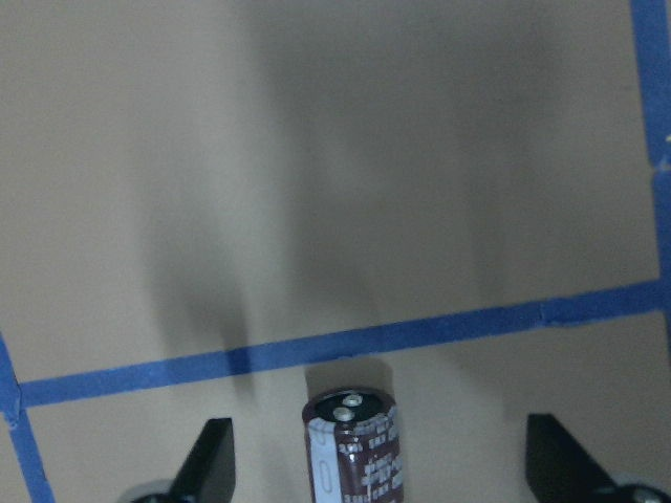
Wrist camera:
Question: Which has more distance from the camera: the spot at pixel x=649, y=288 or the spot at pixel x=214, y=484?
Answer: That would be the spot at pixel x=649, y=288.

Question: Less than 0.08 metres between the lens and the spot at pixel x=194, y=334? True or false?
Answer: False

Question: Let me know whether the spot at pixel x=278, y=121 is farther from the camera than 0.1 metres. True or false?
Answer: True

Question: I'm wondering how far the spot at pixel x=649, y=288 is from the spot at pixel x=214, y=484. (in m)
Answer: It's about 0.14 metres.

